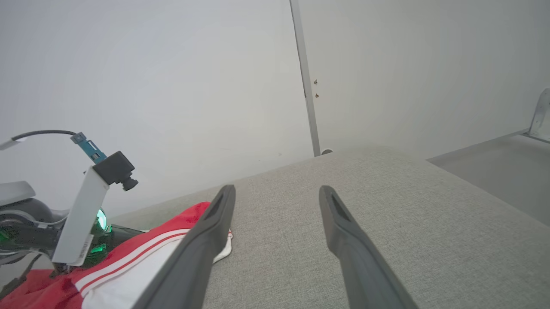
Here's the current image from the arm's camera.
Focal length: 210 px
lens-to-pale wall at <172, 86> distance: 0.483 meters
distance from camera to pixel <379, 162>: 0.376 meters
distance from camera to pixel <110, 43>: 0.428 meters
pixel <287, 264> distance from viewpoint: 0.230 meters
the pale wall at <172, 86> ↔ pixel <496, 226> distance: 0.589 meters
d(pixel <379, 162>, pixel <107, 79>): 0.580 meters
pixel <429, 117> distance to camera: 0.666 meters
